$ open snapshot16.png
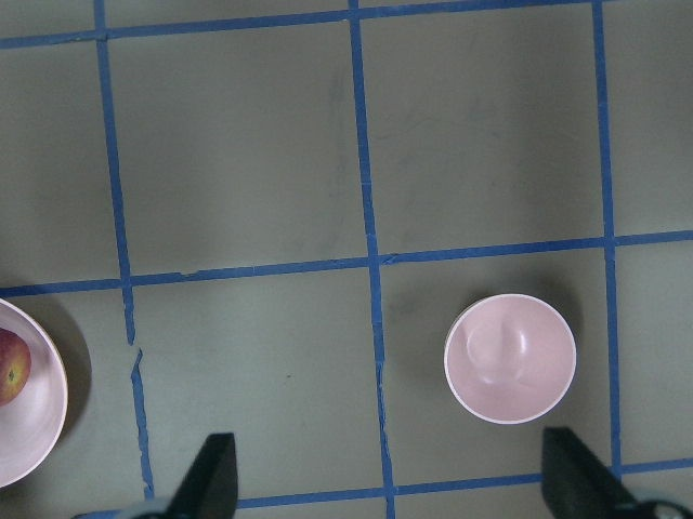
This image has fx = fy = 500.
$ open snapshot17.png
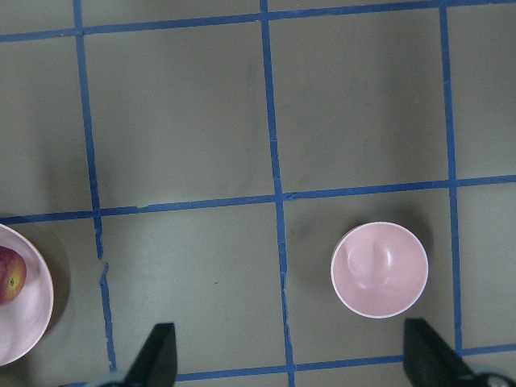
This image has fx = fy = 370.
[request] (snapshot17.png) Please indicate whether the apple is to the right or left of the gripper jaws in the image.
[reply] Left.
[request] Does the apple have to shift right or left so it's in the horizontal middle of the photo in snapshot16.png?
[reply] Right.
